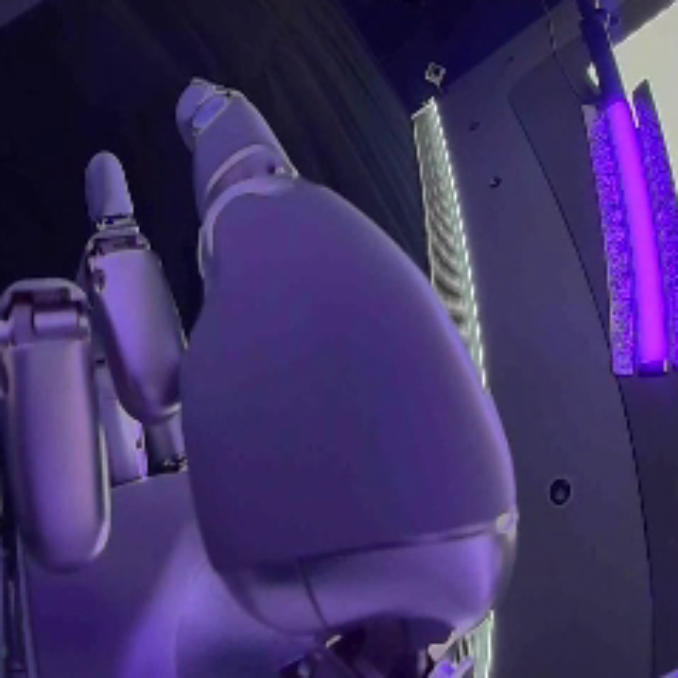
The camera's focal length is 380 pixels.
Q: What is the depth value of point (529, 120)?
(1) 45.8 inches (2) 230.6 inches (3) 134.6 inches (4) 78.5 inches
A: (4)
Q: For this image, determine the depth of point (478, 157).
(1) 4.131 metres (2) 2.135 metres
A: (2)
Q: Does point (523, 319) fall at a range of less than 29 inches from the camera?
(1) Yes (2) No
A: (2)
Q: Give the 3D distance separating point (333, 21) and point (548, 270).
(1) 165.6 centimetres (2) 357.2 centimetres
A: (1)
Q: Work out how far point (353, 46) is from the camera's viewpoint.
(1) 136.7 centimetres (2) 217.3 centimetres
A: (2)
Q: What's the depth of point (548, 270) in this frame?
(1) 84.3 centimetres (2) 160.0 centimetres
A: (2)
